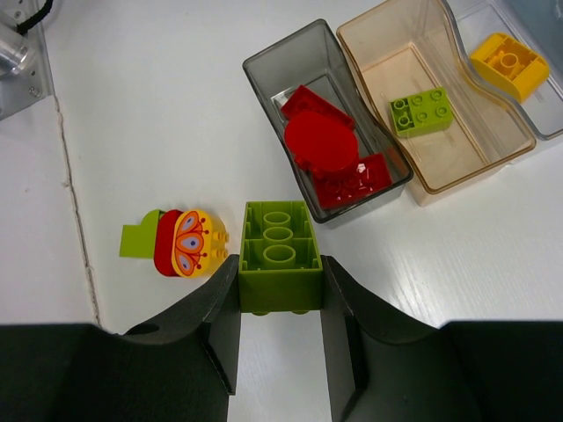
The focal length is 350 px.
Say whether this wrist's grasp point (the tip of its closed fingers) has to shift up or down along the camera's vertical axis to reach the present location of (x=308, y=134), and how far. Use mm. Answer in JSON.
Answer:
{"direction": "up", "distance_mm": 87}

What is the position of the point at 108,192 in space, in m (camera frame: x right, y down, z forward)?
(-0.200, -0.025, 0.384)

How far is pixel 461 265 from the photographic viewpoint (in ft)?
0.949

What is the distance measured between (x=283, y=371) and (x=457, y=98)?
291 mm

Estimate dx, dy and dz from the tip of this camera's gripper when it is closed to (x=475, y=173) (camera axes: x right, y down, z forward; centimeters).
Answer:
(13.4, -5.1, 9.1)

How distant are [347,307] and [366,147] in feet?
0.841

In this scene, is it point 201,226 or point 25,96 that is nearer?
point 201,226

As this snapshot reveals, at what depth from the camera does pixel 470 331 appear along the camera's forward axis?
0.036 metres

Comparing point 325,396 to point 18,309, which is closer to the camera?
point 325,396

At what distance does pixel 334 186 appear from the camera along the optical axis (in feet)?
0.990

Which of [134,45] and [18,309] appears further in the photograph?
[134,45]

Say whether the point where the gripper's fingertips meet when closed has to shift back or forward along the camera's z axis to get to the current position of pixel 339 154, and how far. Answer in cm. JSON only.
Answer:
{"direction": "forward", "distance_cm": 12.2}

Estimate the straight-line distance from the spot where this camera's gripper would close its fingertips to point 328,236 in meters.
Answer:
0.175

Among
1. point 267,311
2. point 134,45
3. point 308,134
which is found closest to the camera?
point 267,311

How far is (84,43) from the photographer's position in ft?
1.430

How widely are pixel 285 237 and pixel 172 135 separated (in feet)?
0.890

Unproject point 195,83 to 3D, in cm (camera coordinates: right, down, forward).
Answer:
(-10.3, -14.7, 38.5)

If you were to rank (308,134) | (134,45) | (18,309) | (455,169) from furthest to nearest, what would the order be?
1. (134,45)
2. (18,309)
3. (455,169)
4. (308,134)

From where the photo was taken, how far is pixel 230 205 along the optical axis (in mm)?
348

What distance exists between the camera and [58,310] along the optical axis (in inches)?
14.40

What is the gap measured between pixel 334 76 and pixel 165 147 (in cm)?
19.5

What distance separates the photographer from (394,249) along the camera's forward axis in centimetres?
30.4

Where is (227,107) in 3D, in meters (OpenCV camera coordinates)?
(-0.065, -0.115, 0.370)

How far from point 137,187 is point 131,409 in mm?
365

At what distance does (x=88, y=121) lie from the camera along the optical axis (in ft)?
1.346

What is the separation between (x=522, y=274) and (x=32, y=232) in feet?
1.633

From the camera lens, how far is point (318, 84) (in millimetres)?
348
